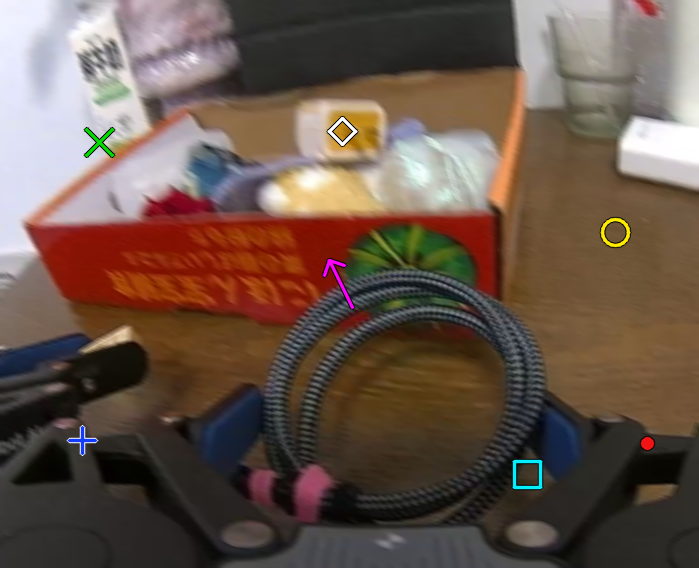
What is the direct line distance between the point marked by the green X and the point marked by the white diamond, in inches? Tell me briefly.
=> Straight line: 22.9 inches.
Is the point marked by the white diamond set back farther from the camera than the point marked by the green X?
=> No.
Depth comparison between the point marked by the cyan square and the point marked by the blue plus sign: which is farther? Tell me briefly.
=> The point marked by the cyan square lies farther out.
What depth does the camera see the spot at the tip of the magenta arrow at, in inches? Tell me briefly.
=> About 8.3 inches.
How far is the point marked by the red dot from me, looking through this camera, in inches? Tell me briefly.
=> 3.1 inches.
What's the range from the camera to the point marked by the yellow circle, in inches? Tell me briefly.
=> About 10.3 inches.
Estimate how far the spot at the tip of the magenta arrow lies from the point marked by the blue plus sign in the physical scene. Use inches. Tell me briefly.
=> Just about 5.7 inches.
